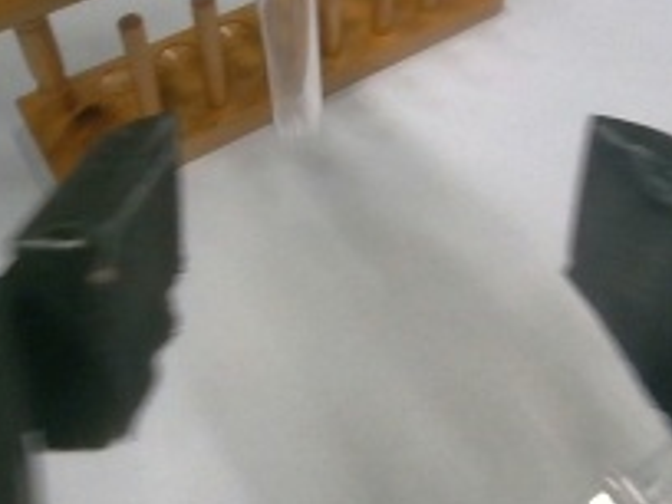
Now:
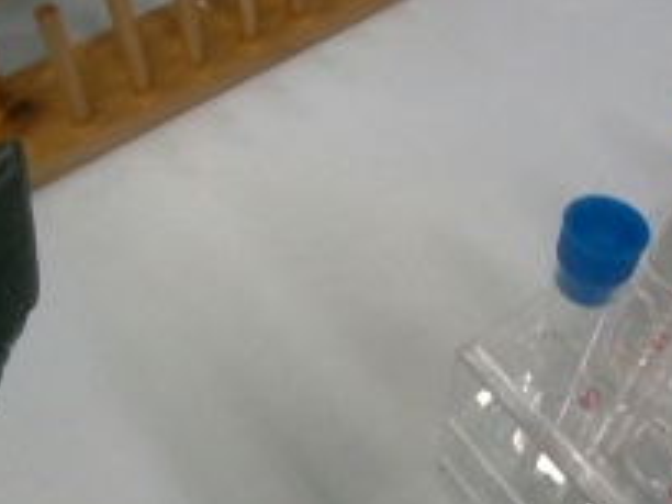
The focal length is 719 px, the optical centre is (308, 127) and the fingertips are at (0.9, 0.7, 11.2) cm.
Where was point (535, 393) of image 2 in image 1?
out of view
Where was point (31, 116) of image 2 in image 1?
[99, 123]
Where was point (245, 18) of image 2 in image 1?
[330, 32]
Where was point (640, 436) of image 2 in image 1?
out of view
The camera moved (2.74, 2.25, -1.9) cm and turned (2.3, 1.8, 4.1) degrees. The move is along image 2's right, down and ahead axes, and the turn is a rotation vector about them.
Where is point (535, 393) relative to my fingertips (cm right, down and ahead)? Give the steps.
In image 1: out of view, so can't triangulate
Estimated depth ≈ 16.5 cm
Right of the camera = (x - centre x) × depth / focal length = (535 - 308) × 16.5 / 719 = 5.2 cm
Down from the camera = (y - centre y) × depth / focal length = (393 - 127) × 16.5 / 719 = 6.1 cm
From the fingertips = (right, down, depth) - fingertips = (5.2, 6.1, 16.5) - (0.9, 0.7, 11.2) = (4.3, 5.4, 5.3) cm
Would closing now pinch that exact spot? no
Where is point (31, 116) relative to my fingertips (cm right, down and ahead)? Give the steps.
In image 1: (99, 123)
Lens distortion: small
Without the rotation = (99, 123) rotated by (-2.3, -1.8, -4.1) degrees = (75, 168)
Parallax in y = 168 - 116 = 52 px
Pixels from centre = 168 - 127 = 41 px
Depth = (focal length × move down - pixels from centre × move ahead) / parallax = (719 × 2.25 - 41 × (-1.9)) / 52 = (1617.75 - (-77.9)) / 52 = 1695.65 / 52 = 32.6 cm
Right of the camera = (x - centre x) × depth / focal length = (31 - 308) × 32.6 / 719 = -12.6 cm
Down from the camera = (y - centre y) × depth / focal length = (116 - 127) × 32.6 / 719 = -0.5 cm
From the fingertips = (right, down, depth) - fingertips = (-12.6, -0.5, 32.6) - (0.9, 0.7, 11.2) = (-13.5, -1.2, 21.4) cm
Would closing now pinch that exact spot? no
